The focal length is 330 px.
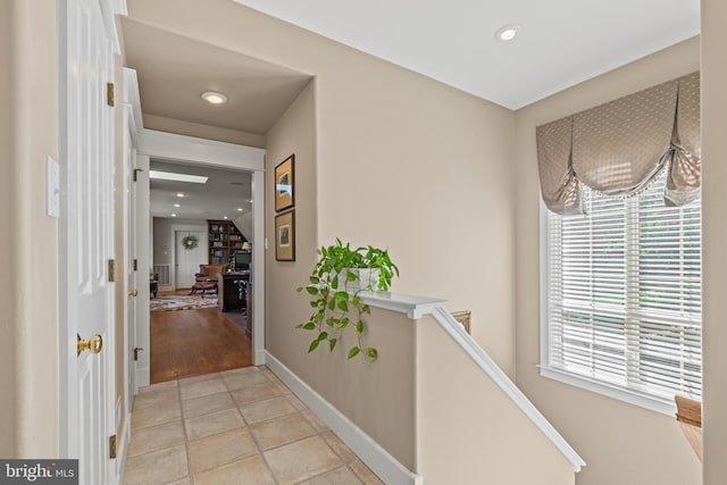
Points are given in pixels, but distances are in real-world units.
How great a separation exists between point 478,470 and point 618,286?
83.8 inches

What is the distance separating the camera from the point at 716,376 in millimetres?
724

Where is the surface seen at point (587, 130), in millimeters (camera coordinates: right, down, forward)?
(1992, -998, 2934)

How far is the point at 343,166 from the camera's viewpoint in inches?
95.1

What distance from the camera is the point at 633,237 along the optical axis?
109 inches

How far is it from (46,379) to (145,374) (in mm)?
2576

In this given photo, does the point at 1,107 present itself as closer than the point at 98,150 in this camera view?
Yes

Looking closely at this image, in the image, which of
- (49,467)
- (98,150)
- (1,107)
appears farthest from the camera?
(98,150)

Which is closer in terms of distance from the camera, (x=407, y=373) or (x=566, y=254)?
(x=407, y=373)

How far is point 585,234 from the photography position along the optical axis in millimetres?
3072

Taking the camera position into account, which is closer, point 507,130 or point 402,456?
point 402,456

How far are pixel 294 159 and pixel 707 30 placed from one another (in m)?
2.35

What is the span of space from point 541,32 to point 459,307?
90.3 inches

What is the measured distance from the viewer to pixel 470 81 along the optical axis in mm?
3018

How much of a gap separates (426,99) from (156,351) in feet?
12.8

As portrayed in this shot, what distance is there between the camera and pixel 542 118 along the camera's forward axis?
3.34m

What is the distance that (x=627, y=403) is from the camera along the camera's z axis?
2.71 meters

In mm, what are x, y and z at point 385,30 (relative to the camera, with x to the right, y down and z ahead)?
(155, -1487, 2312)

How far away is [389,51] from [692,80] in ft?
7.13

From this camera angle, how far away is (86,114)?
1.04 m

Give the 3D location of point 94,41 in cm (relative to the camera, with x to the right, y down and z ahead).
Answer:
(-97, -73, 120)

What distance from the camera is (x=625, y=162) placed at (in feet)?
8.77

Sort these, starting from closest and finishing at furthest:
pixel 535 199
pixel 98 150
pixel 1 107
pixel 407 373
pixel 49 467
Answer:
pixel 1 107, pixel 49 467, pixel 98 150, pixel 407 373, pixel 535 199
